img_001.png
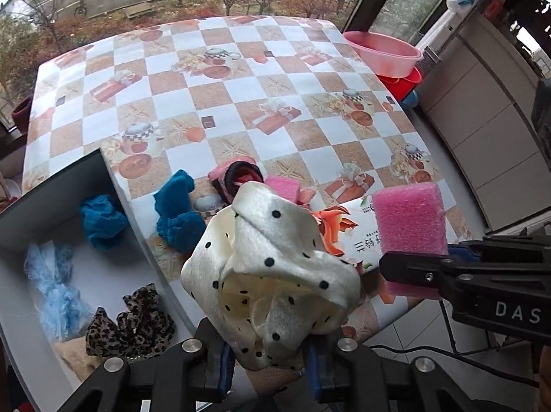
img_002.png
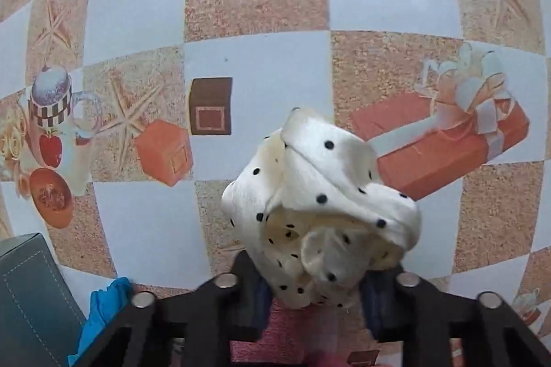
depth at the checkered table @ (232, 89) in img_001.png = 42 centimeters
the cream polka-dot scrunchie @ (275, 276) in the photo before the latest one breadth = 5 centimeters
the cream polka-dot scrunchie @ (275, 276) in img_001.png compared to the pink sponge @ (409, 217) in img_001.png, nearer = The cream polka-dot scrunchie
